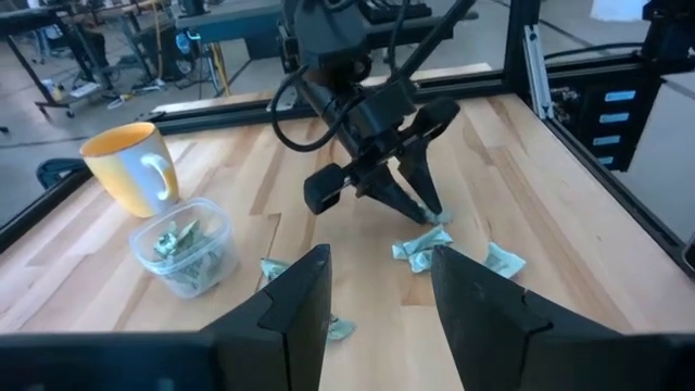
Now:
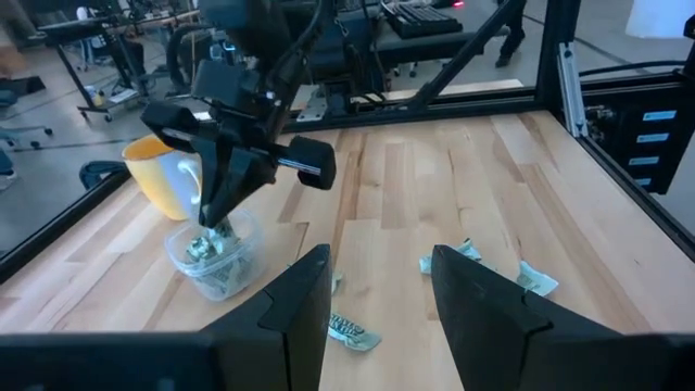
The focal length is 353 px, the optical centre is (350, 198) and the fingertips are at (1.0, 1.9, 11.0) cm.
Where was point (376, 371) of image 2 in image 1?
[351, 359]
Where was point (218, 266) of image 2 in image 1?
[188, 262]
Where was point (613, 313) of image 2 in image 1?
[577, 289]
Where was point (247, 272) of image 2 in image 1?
[218, 266]
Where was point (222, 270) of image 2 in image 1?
[192, 266]
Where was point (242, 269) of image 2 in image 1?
[213, 264]
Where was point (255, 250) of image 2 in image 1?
[226, 244]
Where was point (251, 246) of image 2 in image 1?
[221, 239]
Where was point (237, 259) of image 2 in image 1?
[207, 253]
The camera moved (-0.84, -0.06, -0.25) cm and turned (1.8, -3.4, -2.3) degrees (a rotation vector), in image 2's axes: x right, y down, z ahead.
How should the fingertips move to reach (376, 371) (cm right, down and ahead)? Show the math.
Same point in image 1: (351, 359)
Lens distortion: small
Corrected for the turn = (351, 359) rotated by (-1.8, 3.4, 2.3) degrees = (365, 373)
Parallax in x = 365 - 376 = -11 px
Pixels from centre = 365 - 350 = 15 px
Depth = (focal length * move right - pixels from centre * move ahead) / parallax = (353 * (-0.84) - 15 * (-0.25)) / (-11) = (-296.52 - (-3.75)) / (-11) = -292.77 / (-11) = 26.6 cm
Right of the camera: about 2.0 cm
Down from the camera: about 13.2 cm
Offset = (right, down, depth) - fingertips = (2.0, 13.2, 26.6) - (1.0, 1.9, 11.0) = (1.0, 11.3, 15.6) cm
Between the fingers? no
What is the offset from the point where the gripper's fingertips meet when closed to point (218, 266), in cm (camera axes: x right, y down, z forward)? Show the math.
Same point in image 1: (188, 262)
Lens distortion: small
Corrected for the turn = (188, 262) rotated by (-1.8, 3.4, 2.3) degrees = (209, 266)
Parallax in x = 209 - 218 = -9 px, too small to triangulate
Estimated depth: about 31.1 cm
Right of the camera = (x - centre x) * depth / focal length = (218 - 350) * 31.1 / 353 = -11.6 cm
Down from the camera = (y - centre y) * depth / focal length = (266 - 198) * 31.1 / 353 = 6.0 cm
Offset = (right, down, depth) - fingertips = (-11.6, 6.0, 31.1) - (1.0, 1.9, 11.0) = (-12.6, 4.1, 20.1) cm
Between the fingers? no
